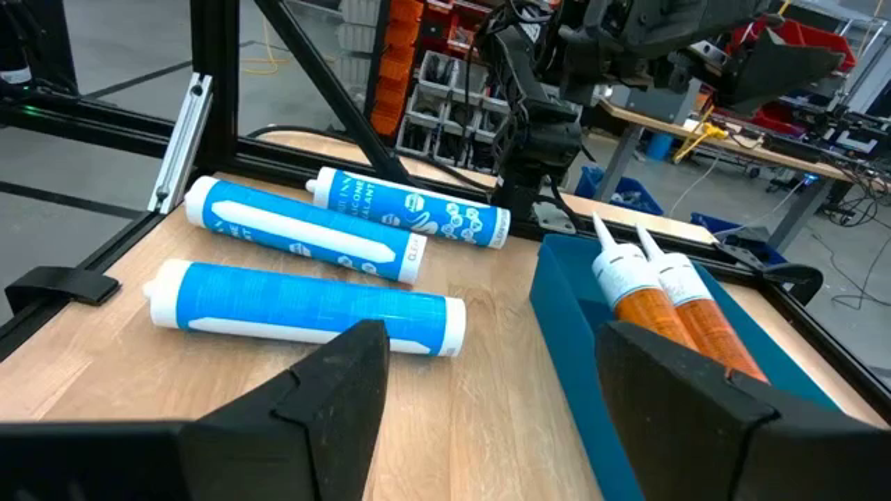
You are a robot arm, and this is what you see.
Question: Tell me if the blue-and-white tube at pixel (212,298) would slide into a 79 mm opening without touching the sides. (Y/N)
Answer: Y.

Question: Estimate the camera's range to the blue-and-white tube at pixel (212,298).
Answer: Approximately 29.9 cm.

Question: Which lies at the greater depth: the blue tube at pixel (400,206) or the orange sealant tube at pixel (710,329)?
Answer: The blue tube.

